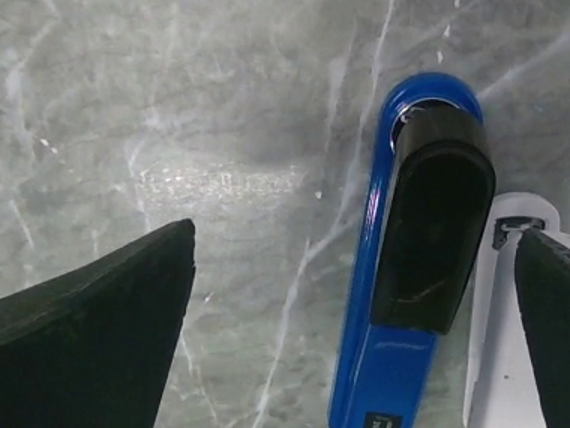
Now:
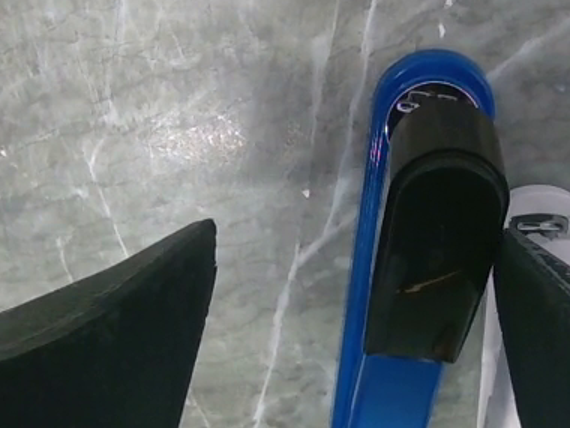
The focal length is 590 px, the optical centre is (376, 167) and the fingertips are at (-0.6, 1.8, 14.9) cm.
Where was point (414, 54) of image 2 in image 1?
[416, 76]
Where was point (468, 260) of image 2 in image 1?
[463, 235]
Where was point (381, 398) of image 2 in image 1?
[380, 370]
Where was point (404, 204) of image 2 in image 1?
[409, 186]
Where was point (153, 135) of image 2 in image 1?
[188, 139]
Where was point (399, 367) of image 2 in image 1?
[397, 338]
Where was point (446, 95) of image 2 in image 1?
[444, 105]
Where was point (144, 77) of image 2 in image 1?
[185, 87]
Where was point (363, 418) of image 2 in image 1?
[363, 391]
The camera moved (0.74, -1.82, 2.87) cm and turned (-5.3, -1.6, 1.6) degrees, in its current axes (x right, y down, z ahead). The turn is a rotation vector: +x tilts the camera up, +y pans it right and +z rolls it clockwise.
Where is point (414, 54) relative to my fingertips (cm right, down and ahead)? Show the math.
In image 1: (416, 76)
Lens distortion: small
Without the rotation = (416, 76) rotated by (5.3, 1.6, -1.6) degrees = (430, 18)
Disparity in y = 18 − 54 = -36 px
Pixels from centre = 18 − 167 = -149 px
Depth = (focal length × move down − pixels from centre × move ahead) ÷ disparity = (590 × (-1.82) − (-149) × 2.87) ÷ (-36) = (-1073.8 − (-427.63)) ÷ (-36) = -646.17 ÷ (-36) = 17.9 cm
Right of the camera = (x − centre x) × depth ÷ focal length = (414 − 376) × 17.9 ÷ 590 = 1.2 cm
Down from the camera = (y − centre y) × depth ÷ focal length = (54 − 167) × 17.9 ÷ 590 = -3.4 cm
From the fingertips = (right, down, depth) − fingertips = (1.2, -3.4, 17.9) − (-0.6, 1.8, 14.9) = (1.8, -5.2, 3.0) cm
Between the fingers? no
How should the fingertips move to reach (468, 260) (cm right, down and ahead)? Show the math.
In image 1: (463, 235)
Lens distortion: small
Without the rotation = (463, 235) rotated by (5.3, 1.6, -1.6) degrees = (480, 178)
Disparity in y = 178 − 260 = -82 px
Pixels from centre = 178 − 167 = 11 px
Depth = (focal length × move down − pixels from centre × move ahead) ÷ disparity = (590 × (-1.82) − 11 × 2.87) ÷ (-82) = (-1073.8 − 31.57) ÷ (-82) = -1105.37 ÷ (-82) = 13.5 cm
Right of the camera = (x − centre x) × depth ÷ focal length = (468 − 376) × 13.5 ÷ 590 = 2.1 cm
Down from the camera = (y − centre y) × depth ÷ focal length = (260 − 167) × 13.5 ÷ 590 = 2.1 cm
From the fingertips = (right, down, depth) − fingertips = (2.1, 2.1, 13.5) − (-0.6, 1.8, 14.9) = (2.7, 0.3, -1.4) cm
Between the fingers? maybe
